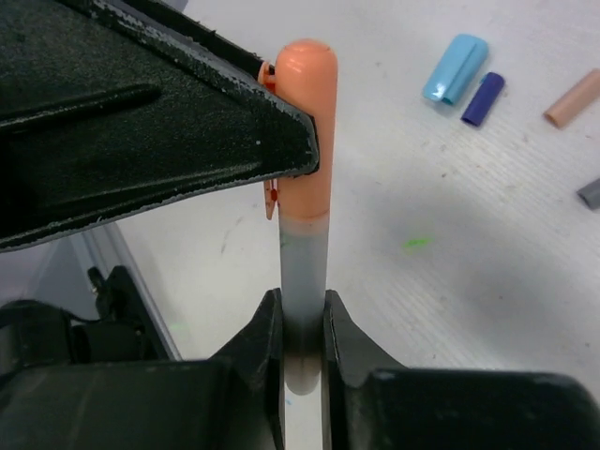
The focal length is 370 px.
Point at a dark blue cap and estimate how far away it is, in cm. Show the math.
Location: (492, 83)
Endpoints: (469, 123), (498, 74)
Size in the image = sqrt((498 - 469)**2 + (123 - 74)**2) = 57 px
Real size ~ 3.2 cm
Distance from the camera = focal length * real size / size in the image = 370 * 3.2 / 57 = 20.8 cm
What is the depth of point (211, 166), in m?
0.08
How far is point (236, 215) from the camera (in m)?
0.34
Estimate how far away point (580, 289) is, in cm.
18.9
